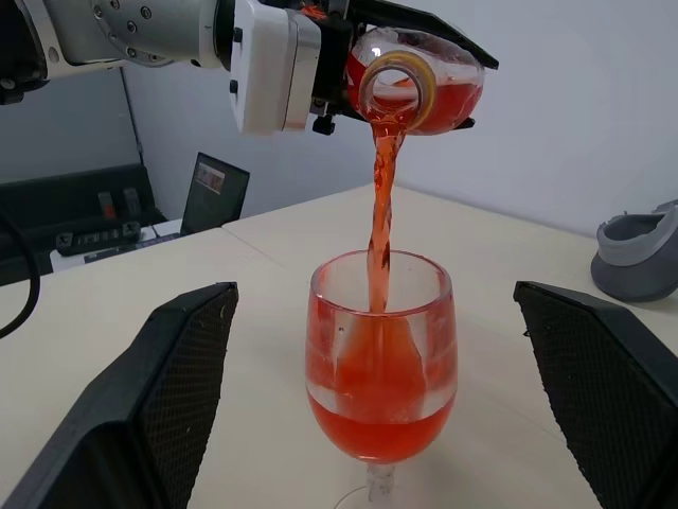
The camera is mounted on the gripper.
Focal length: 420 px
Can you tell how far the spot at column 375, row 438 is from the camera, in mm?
186 millimeters
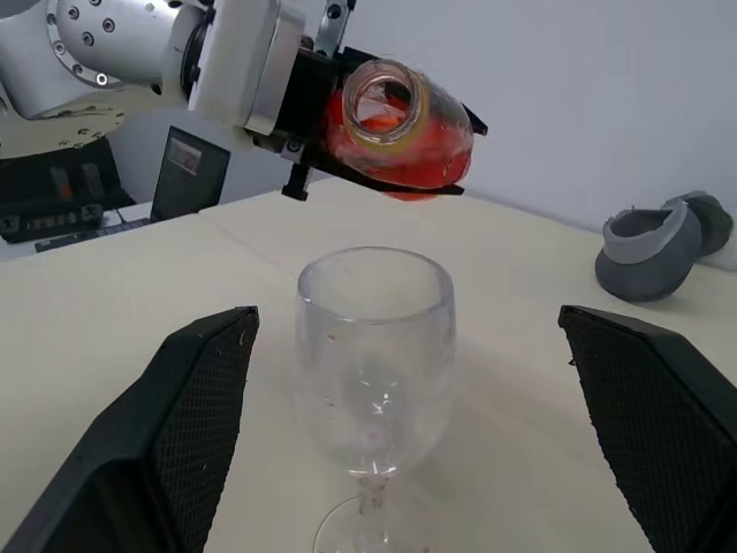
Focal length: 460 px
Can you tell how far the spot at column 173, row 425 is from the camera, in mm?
62 millimeters
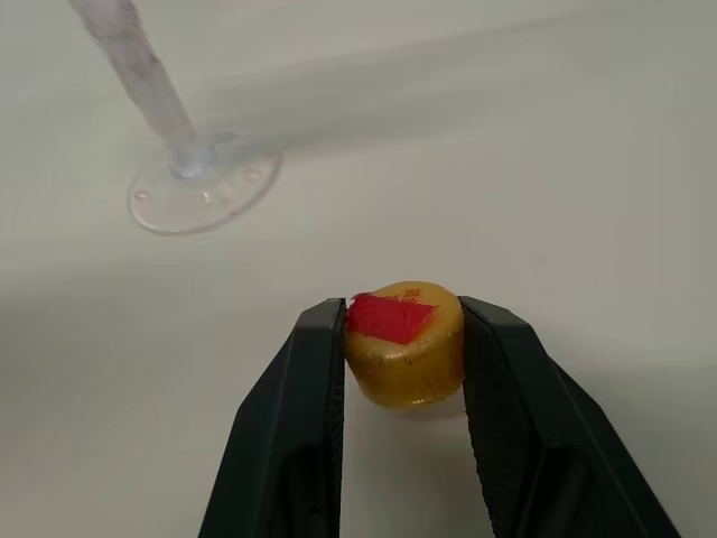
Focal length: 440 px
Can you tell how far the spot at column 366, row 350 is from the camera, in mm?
87 millimeters
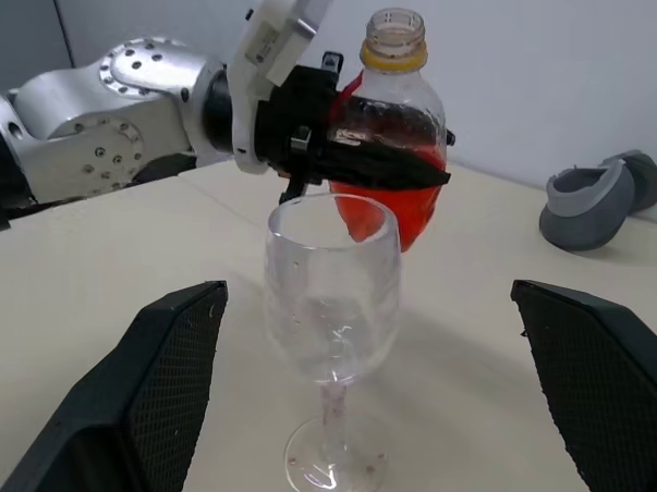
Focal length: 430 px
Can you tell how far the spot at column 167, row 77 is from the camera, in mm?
243 millimeters
